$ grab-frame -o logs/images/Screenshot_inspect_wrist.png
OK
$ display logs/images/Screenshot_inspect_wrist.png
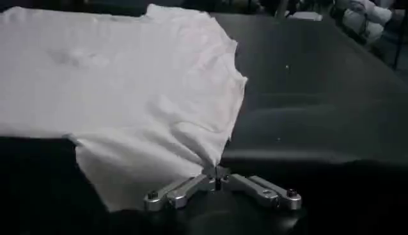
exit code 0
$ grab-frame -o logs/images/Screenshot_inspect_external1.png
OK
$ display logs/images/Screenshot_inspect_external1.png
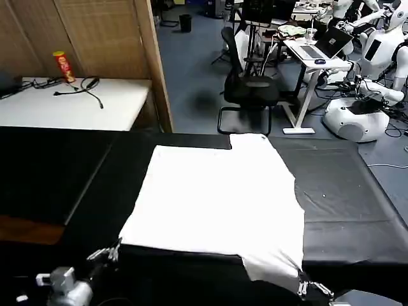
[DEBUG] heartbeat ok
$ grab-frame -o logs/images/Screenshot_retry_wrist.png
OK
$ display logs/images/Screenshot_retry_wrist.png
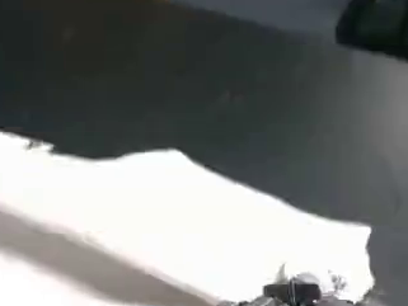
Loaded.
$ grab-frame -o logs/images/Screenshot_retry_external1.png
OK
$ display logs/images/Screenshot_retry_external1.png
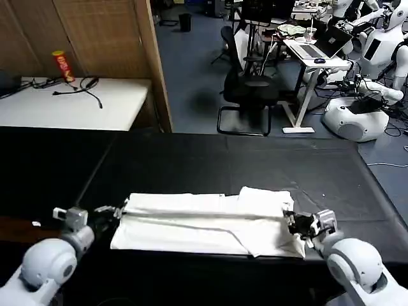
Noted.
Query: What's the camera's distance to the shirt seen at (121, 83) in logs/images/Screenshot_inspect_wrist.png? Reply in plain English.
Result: It's 36.9 cm away.
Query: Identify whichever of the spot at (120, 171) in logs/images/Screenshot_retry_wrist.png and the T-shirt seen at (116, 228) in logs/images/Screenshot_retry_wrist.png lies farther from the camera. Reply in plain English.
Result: the spot at (120, 171) in logs/images/Screenshot_retry_wrist.png
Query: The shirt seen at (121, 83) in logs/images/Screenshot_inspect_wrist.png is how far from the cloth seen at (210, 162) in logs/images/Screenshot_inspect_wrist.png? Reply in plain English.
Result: I get 22.5 cm.
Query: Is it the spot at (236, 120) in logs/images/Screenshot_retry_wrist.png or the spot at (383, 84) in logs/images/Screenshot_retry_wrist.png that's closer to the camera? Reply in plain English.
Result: The spot at (236, 120) in logs/images/Screenshot_retry_wrist.png sits closer.
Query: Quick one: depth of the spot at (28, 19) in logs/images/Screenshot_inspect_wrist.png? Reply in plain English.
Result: Its depth is about 57.0 cm.
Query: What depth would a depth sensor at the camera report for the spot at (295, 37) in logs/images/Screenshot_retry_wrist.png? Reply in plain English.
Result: The camera is 57.2 cm from the spot at (295, 37) in logs/images/Screenshot_retry_wrist.png.
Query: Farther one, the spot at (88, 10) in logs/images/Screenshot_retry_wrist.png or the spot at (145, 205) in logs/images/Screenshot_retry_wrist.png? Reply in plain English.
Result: The spot at (88, 10) in logs/images/Screenshot_retry_wrist.png, I'd say.
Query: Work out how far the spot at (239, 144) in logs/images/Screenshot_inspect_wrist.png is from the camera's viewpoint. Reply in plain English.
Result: Looks like 28.5 cm.
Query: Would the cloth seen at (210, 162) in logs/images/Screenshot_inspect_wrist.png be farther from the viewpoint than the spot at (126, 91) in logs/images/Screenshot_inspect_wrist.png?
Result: No
